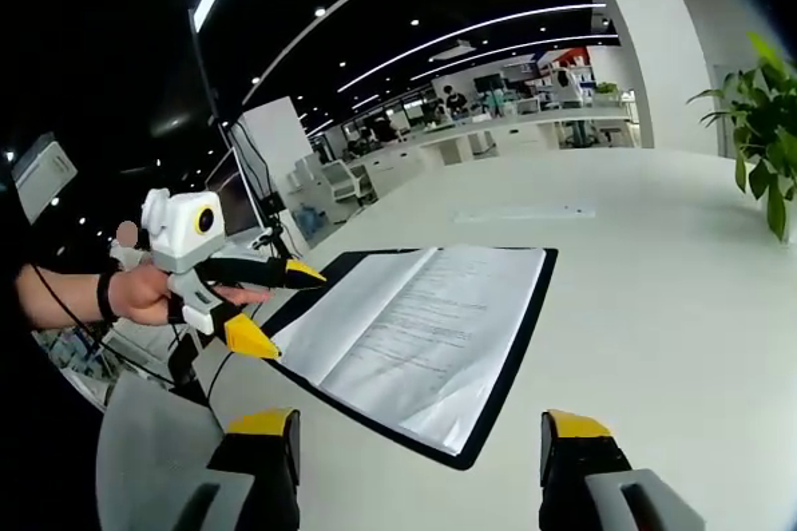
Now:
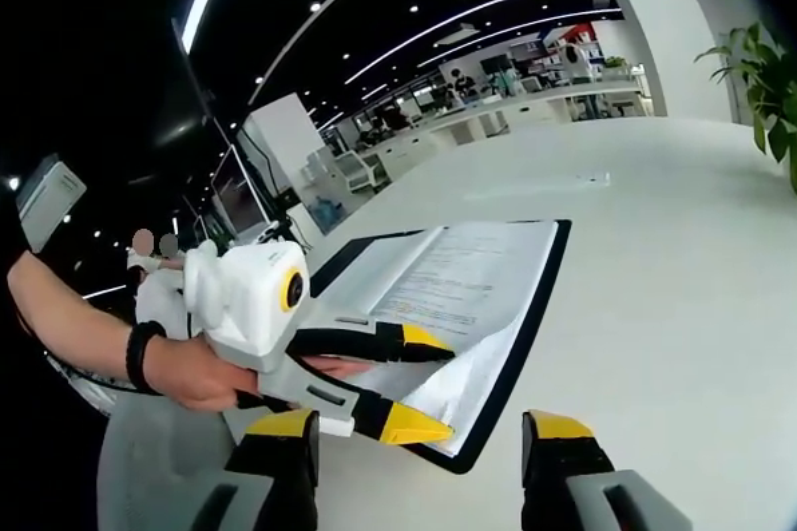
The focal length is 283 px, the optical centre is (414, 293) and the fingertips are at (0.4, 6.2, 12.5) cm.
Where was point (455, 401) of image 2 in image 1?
[454, 408]
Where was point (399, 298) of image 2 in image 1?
[397, 314]
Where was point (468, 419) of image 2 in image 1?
[468, 422]
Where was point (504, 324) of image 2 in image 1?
[498, 341]
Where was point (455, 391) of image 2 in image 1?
[453, 399]
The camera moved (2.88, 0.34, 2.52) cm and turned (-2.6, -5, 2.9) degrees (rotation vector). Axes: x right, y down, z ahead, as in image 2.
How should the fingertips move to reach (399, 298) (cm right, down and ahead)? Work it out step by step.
In image 1: (397, 314)
Lens distortion: small
With the camera's turn undone = (397, 314) rotated by (2.6, 5, -2.9) degrees = (422, 301)
Shift in x = 422 - 399 = 23 px
Pixels from centre = 422 - 414 = 8 px
Depth = (focal length * move right - pixels from centre * move ahead) / shift = (283 * 2.88 - 8 * 2.52) / 23 = (815.04 - 20.16) / 23 = 794.88 / 23 = 34.6 cm
Right of the camera = (x - centre x) * depth / focal length = (399 - 414) * 34.6 / 283 = -1.8 cm
Down from the camera = (y - centre y) * depth / focal length = (298 - 293) * 34.6 / 283 = 0.6 cm
Offset = (right, down, depth) - fingertips = (-1.8, 0.6, 34.6) - (0.4, 6.2, 12.5) = (-2.2, -5.6, 22.1) cm
Is that point where the fingertips would close? no
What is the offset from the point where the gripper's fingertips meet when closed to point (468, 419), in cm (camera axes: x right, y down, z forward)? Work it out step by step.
In image 1: (468, 422)
Lens distortion: small
With the camera's turn undone = (468, 422) rotated by (2.6, 5, -2.9) degrees = (499, 406)
Shift in x = 499 - 468 = 31 px
Pixels from centre = 499 - 414 = 85 px
Depth = (focal length * move right - pixels from centre * move ahead) / shift = (283 * 2.88 - 85 * 2.52) / 31 = (815.04 - 214.2) / 31 = 600.84 / 31 = 19.4 cm
Right of the camera ≈ 4.0 cm
Down from the camera ≈ 9.4 cm
Offset = (right, down, depth) - fingertips = (4.0, 9.4, 19.4) - (0.4, 6.2, 12.5) = (3.6, 3.2, 6.9) cm
Is that point where the fingertips would close? no
